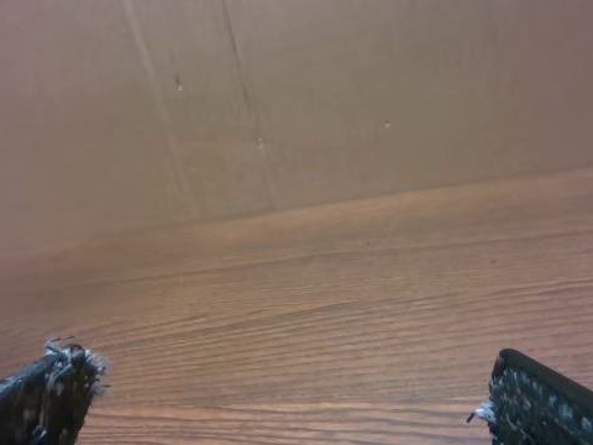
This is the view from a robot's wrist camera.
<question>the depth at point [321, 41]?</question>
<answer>~21.2 inches</answer>
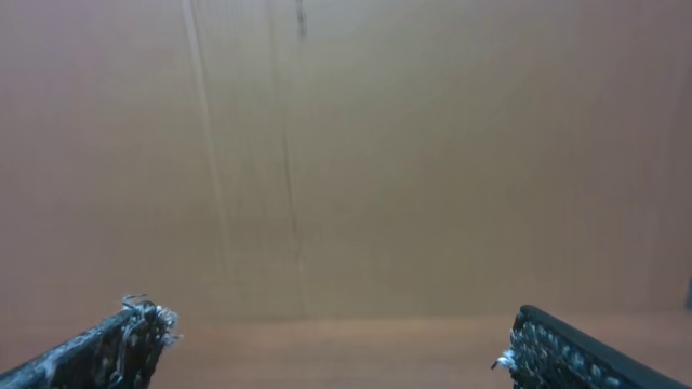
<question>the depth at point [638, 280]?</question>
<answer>~23.5 inches</answer>
